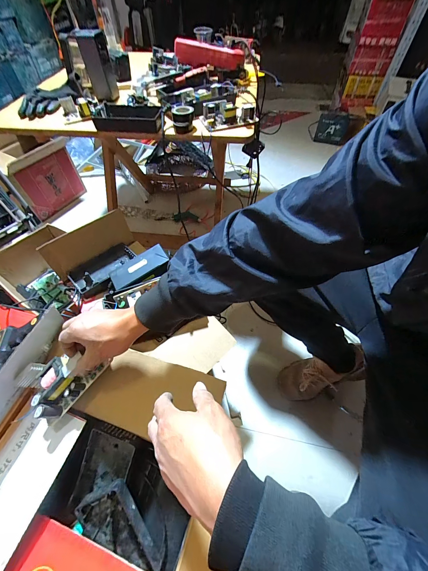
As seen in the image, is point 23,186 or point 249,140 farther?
point 23,186

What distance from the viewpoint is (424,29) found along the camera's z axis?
116.8 centimetres

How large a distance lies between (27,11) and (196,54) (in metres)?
1.041

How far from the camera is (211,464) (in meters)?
0.207

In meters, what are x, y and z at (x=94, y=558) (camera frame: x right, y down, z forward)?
(-0.186, 0.424, 0.374)

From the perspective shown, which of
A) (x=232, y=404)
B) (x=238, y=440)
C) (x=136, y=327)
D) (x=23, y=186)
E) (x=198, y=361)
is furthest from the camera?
(x=23, y=186)

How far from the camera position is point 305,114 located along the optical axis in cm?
182.5

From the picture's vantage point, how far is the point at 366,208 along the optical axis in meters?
0.201

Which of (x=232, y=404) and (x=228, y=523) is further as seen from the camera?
(x=232, y=404)

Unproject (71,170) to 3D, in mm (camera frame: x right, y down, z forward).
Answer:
(-695, -561, 1179)

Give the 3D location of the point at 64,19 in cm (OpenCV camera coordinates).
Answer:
(-72.1, -128.0, 116.2)

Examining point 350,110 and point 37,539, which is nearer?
point 37,539

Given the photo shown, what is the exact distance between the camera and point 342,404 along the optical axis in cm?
71.3

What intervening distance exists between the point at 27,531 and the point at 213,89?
3.067 ft

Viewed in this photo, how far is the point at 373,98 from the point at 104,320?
2.001 m

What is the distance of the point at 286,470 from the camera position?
63.7cm

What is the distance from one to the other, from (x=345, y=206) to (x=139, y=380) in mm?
439

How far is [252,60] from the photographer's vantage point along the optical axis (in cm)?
75.6

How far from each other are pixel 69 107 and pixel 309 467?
107.9cm

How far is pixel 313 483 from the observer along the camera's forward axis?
617mm

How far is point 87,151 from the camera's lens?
1382mm

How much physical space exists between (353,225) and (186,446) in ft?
0.818

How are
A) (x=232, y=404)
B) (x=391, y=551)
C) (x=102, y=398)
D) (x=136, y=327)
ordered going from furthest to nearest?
(x=232, y=404), (x=102, y=398), (x=136, y=327), (x=391, y=551)
